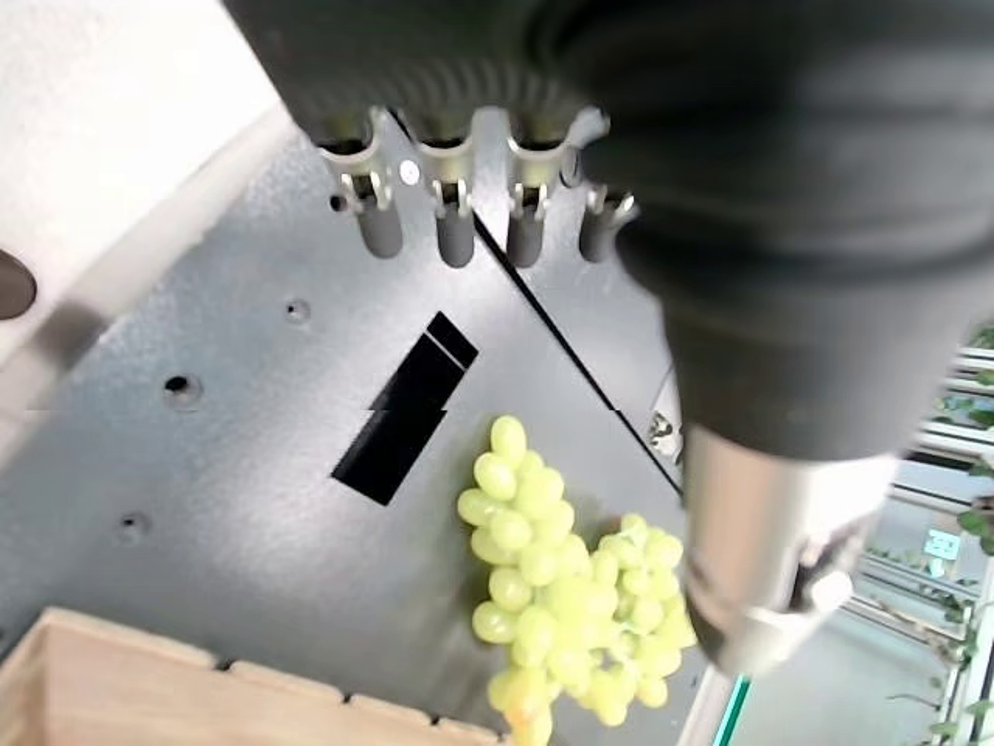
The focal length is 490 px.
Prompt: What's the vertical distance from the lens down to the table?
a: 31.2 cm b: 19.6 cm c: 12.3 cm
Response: b

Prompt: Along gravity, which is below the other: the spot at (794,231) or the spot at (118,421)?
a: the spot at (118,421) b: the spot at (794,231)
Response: a

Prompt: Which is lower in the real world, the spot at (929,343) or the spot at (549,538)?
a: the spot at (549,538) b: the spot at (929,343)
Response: a

